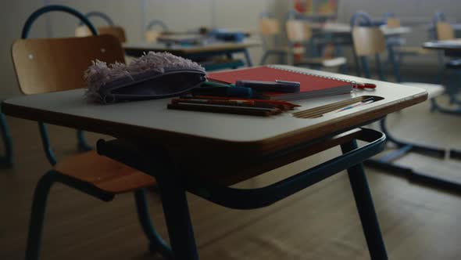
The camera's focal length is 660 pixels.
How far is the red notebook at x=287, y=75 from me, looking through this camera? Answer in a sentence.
I'd say 1205 mm.
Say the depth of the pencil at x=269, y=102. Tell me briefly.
964 mm or so.
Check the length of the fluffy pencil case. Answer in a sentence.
It comes to about 189 mm.
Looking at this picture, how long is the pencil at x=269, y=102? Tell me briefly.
Probably 168 mm.
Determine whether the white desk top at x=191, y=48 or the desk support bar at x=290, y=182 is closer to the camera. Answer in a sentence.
That's the desk support bar.
